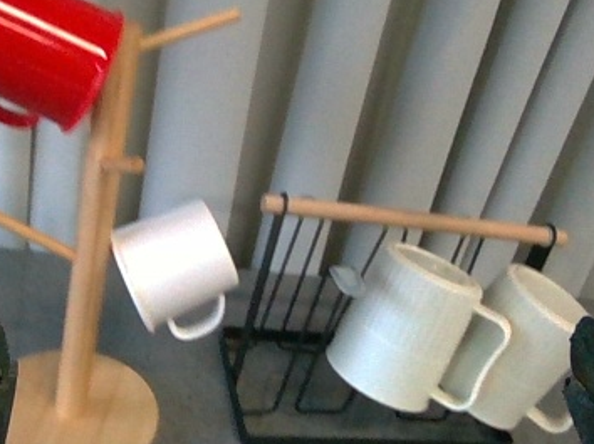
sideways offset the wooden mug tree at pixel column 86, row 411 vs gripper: Looks like 10.3 centimetres left.
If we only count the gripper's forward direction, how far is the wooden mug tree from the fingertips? About 25.9 centimetres.
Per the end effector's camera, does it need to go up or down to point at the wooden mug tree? Direction: down.
